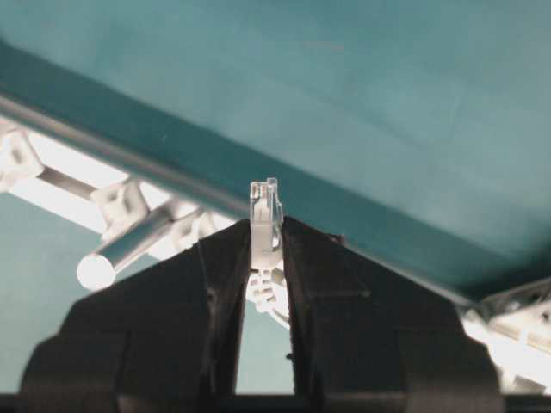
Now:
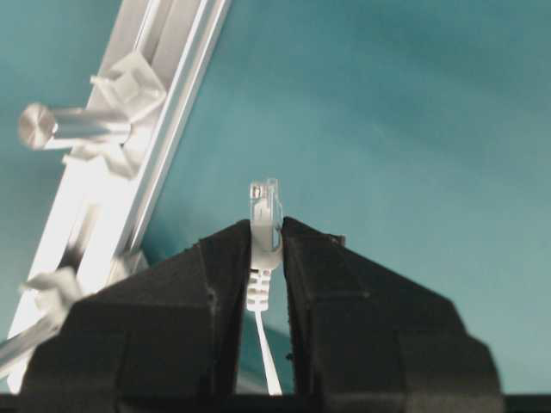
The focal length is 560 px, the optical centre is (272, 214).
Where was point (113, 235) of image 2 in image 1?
out of view
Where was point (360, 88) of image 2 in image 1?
out of view
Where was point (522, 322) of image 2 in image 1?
[286, 37]
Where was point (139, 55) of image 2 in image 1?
out of view
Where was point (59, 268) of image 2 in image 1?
out of view
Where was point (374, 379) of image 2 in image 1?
on the gripper
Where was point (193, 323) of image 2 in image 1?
on the gripper
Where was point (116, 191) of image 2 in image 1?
out of view
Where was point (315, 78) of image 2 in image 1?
out of view
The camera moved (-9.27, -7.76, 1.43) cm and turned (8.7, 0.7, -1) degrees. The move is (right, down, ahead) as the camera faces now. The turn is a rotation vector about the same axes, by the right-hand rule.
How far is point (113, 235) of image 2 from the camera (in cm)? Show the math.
In image 1: out of view, so can't triangulate
Depth by eye ≈ 21.0 cm
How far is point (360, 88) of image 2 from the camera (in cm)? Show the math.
In image 1: out of view, so can't triangulate
Depth by eye ≈ 21.7 cm
